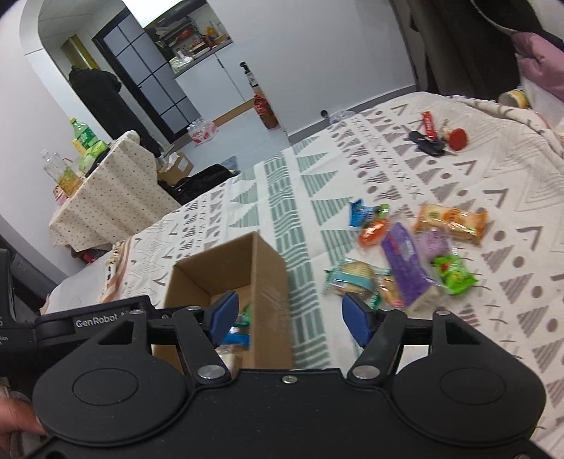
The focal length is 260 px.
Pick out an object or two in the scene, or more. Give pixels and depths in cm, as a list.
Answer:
- green candy (455, 274): 24.8 cm
- round biscuit pack (351, 277): 32.0 cm
- purple pack (405, 261): 28.6 cm
- red tag (428, 123): 43.8 cm
- open cardboard box (271, 282): 31.2 cm
- orange cracker pack (451, 220): 29.9 cm

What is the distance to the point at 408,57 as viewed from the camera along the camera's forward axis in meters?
1.244

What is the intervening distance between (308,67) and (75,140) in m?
1.289

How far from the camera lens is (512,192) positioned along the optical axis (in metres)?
0.279

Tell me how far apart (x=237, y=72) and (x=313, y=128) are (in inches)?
53.99

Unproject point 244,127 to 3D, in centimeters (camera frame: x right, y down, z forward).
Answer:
(-40.4, -95.6, 224.4)

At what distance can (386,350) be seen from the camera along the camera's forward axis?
2.58 inches

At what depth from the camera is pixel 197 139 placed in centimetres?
248.1

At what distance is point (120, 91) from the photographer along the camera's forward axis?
246.8cm

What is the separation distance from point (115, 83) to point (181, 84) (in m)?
0.721

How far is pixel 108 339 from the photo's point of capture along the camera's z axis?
0.213 ft

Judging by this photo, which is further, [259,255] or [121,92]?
[121,92]

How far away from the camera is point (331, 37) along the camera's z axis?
1173 millimetres

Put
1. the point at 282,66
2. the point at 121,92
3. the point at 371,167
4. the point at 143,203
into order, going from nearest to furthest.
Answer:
the point at 371,167 → the point at 143,203 → the point at 282,66 → the point at 121,92

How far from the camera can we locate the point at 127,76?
239.7cm

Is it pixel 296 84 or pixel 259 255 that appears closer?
pixel 259 255

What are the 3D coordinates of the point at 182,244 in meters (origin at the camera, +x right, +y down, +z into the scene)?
(-0.267, 0.030, 0.620)

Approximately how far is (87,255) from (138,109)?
7.706 ft
